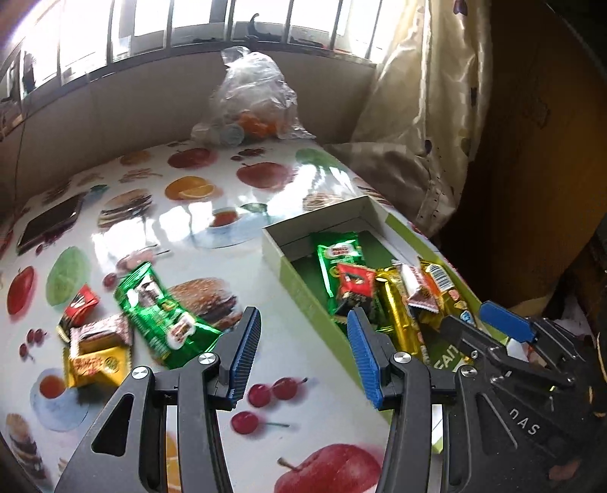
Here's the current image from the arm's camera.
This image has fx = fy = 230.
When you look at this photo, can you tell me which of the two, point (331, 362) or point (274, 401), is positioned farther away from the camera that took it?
point (331, 362)

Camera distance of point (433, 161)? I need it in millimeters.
496

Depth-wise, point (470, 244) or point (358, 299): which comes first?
point (358, 299)

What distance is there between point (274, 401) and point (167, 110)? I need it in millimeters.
554

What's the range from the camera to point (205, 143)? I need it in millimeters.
392

